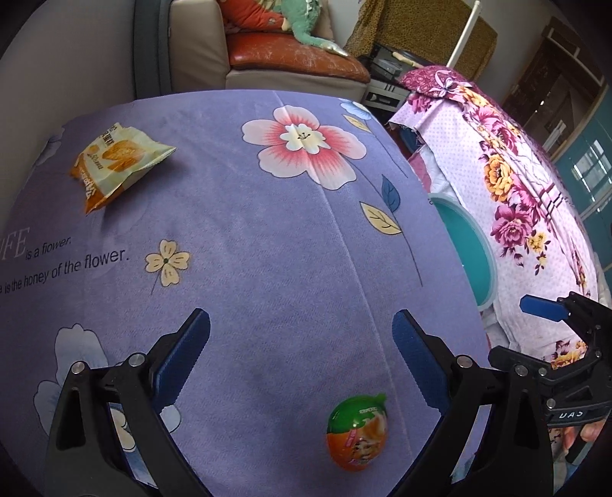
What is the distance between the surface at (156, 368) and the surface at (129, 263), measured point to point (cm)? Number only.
13.8
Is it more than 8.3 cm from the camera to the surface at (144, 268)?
yes
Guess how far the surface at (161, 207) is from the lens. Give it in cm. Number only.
19.3
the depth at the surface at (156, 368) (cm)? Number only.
6.3
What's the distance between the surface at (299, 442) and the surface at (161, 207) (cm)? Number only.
23.2
